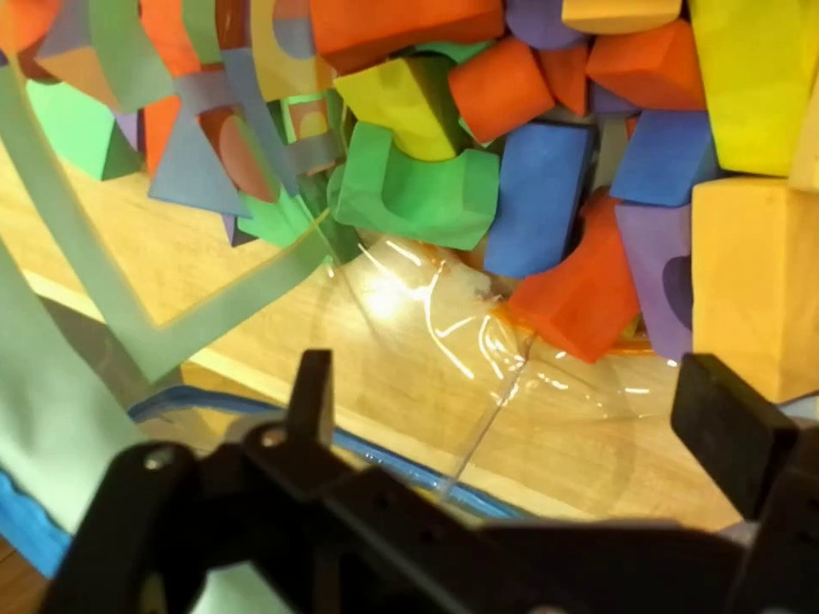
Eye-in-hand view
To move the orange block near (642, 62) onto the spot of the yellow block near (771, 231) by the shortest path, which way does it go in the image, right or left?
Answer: Right
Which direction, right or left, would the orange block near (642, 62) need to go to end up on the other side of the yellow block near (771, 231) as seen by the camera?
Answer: Right
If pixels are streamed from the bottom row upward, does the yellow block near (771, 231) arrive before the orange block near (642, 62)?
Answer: Yes
